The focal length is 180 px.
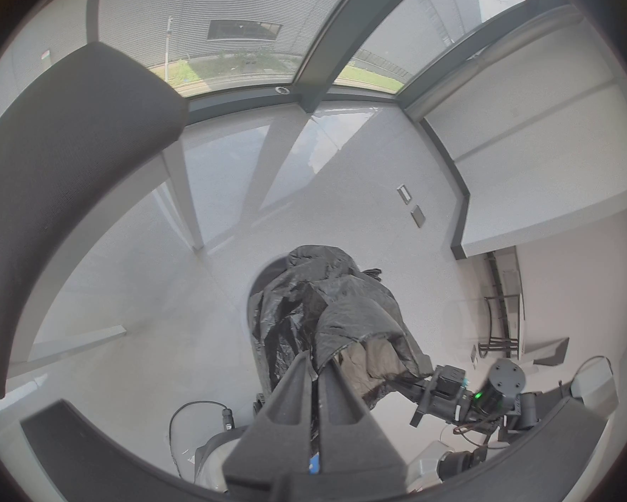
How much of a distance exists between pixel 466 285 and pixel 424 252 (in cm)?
79.7

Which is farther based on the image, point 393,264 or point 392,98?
point 392,98

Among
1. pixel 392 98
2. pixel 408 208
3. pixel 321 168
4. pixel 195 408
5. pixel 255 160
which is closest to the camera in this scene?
pixel 195 408

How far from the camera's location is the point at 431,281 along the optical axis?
3.367 feet

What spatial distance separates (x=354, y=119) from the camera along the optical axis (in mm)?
1066

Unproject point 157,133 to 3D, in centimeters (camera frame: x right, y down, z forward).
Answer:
(-12.3, -9.4, 10.1)

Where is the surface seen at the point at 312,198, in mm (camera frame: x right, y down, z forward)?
(-2, -210, 721)

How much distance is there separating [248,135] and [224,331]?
2.379 feet

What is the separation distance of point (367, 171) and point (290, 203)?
553 millimetres

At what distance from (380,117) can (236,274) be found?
161.8 cm

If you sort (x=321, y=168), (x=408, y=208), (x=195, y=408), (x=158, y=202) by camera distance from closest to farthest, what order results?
1. (x=195, y=408)
2. (x=158, y=202)
3. (x=321, y=168)
4. (x=408, y=208)

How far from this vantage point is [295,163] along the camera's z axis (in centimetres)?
72.6

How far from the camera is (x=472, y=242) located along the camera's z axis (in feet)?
3.72

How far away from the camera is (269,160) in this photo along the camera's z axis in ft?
2.20

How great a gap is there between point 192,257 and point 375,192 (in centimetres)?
89.4

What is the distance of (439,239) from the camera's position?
121.4 centimetres

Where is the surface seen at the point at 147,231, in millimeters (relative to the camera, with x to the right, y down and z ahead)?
(-482, -62, 415)

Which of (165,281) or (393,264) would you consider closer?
(165,281)

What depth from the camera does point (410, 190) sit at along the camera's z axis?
115.4 cm

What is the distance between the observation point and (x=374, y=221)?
34.43 inches

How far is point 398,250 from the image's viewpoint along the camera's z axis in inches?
36.07

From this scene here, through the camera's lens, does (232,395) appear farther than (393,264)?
No

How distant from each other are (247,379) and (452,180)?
264.2 cm
